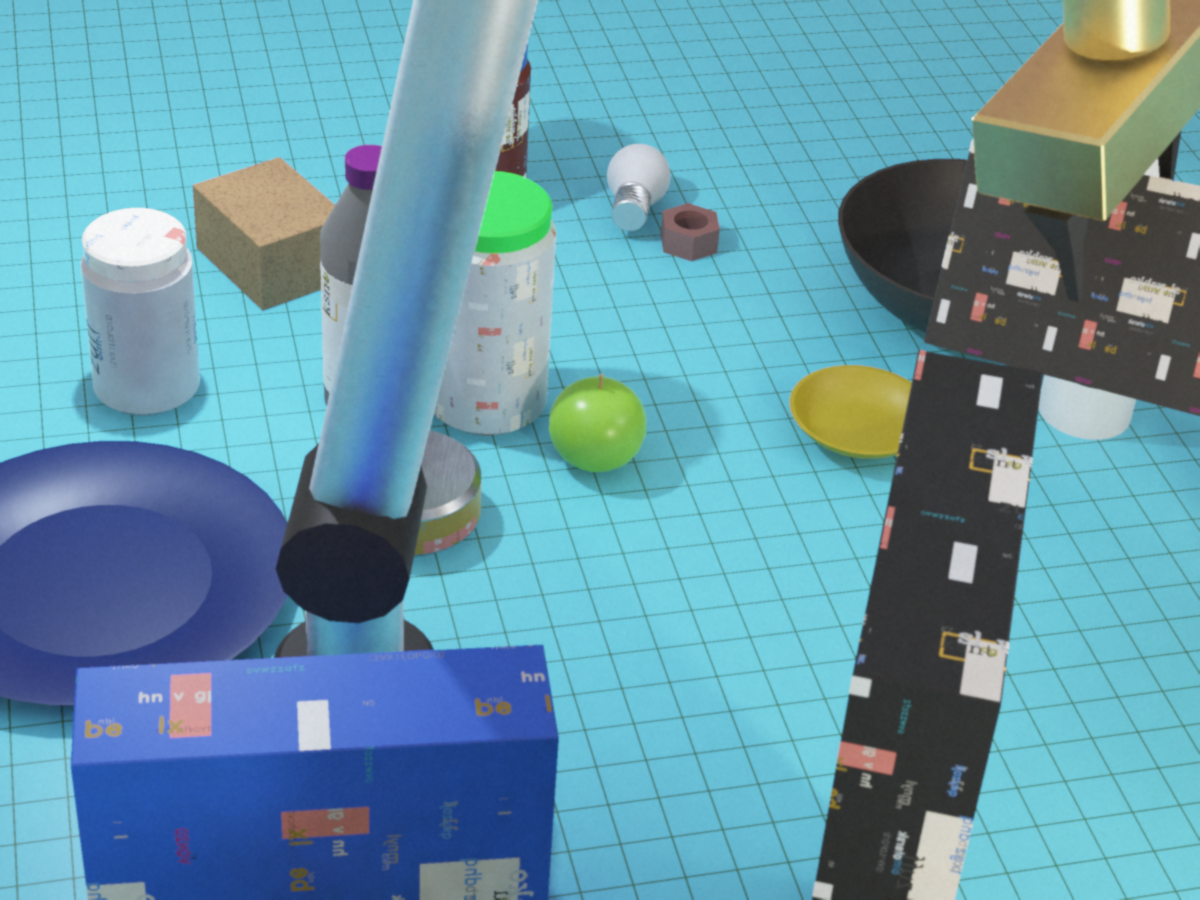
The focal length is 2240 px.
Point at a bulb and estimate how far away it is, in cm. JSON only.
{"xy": [636, 184], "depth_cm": 158.1}
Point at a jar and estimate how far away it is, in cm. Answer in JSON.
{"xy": [140, 311], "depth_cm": 134.5}
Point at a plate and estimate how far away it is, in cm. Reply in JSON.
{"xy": [129, 562], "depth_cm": 128.9}
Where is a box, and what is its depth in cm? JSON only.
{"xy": [263, 230], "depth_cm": 147.6}
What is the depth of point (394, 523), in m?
1.107
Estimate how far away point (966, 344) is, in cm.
103.8
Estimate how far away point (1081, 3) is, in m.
0.914
